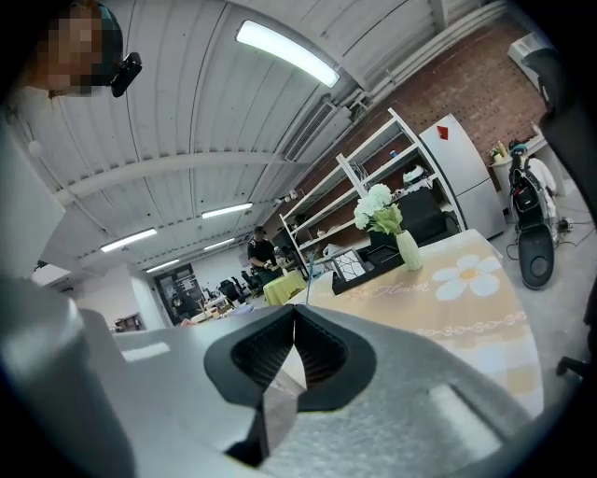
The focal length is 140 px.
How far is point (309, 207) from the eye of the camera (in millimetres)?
3403

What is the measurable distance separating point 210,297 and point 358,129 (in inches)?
223.45

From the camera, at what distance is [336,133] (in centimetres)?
218.6

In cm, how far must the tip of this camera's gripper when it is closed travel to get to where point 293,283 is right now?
195.0

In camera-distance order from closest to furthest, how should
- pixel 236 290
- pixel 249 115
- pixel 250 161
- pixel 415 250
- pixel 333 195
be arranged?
pixel 415 250, pixel 249 115, pixel 250 161, pixel 333 195, pixel 236 290

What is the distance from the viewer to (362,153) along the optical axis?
184.4 cm

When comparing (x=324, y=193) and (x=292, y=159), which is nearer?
(x=292, y=159)

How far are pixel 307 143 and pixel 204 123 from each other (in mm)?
1629

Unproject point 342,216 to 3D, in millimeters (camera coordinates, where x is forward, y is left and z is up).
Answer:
(2804, -949, 414)

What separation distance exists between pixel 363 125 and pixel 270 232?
14.120 feet

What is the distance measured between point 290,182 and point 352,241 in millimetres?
2216

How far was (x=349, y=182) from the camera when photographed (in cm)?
251.8

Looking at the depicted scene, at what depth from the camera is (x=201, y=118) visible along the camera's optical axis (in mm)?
1194

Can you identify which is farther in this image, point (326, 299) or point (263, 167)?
point (263, 167)

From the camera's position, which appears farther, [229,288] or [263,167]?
[229,288]

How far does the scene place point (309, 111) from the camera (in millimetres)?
1844

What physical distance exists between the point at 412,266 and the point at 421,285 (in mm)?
94

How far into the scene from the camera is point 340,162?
1.93 metres

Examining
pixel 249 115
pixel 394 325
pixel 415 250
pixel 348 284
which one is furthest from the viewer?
pixel 249 115

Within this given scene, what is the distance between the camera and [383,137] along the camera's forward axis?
5.250 ft

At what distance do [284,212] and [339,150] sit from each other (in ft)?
7.64

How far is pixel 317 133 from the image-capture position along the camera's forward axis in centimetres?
209.4

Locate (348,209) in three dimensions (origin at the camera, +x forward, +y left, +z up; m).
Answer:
(2.665, -1.021, 0.527)

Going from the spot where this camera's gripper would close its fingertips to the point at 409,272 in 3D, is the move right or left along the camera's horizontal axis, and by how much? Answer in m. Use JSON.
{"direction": "right", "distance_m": 0.352}

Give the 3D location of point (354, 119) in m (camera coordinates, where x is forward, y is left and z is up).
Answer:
(1.959, -1.009, 2.063)

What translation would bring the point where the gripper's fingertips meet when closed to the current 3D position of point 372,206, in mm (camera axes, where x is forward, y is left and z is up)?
(231, -205, 130)

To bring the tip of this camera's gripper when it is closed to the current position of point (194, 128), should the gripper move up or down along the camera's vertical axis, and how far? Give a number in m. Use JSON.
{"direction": "up", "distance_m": 1.382}
